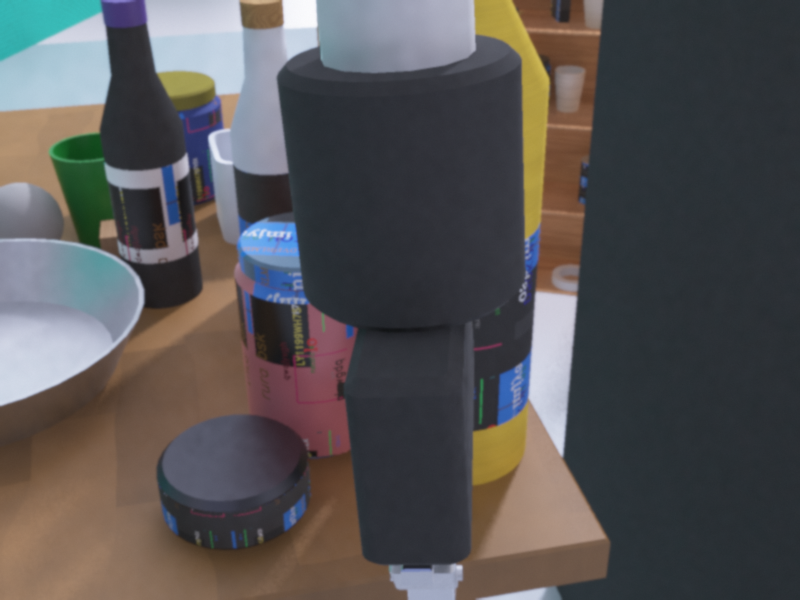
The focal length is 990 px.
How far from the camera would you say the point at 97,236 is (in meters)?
0.854

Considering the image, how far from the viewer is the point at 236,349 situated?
0.721 metres

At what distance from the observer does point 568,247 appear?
284.3cm

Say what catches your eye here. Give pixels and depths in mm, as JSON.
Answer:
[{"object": "bottle", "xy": [147, 165], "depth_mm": 715}, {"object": "can", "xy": [234, 481], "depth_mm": 540}]

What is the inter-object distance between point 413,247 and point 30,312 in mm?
576

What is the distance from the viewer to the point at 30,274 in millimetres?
777

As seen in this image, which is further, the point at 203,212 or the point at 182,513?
the point at 203,212

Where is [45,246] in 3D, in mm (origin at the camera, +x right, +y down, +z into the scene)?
(-277, -42, 776)

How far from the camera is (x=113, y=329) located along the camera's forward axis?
2.394 feet

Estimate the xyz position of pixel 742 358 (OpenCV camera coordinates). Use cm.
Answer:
(35.9, 6.1, 104.1)

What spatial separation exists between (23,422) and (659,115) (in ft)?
2.699

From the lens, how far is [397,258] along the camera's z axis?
0.870 ft

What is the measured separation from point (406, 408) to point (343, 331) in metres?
0.313

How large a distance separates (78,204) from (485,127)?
0.650 meters

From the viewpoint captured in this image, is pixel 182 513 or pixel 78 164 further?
pixel 78 164

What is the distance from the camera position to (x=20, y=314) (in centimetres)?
76.0

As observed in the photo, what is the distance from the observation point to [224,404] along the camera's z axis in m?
0.662

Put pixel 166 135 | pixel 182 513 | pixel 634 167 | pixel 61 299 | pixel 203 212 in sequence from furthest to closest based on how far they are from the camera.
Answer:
1. pixel 634 167
2. pixel 203 212
3. pixel 61 299
4. pixel 166 135
5. pixel 182 513
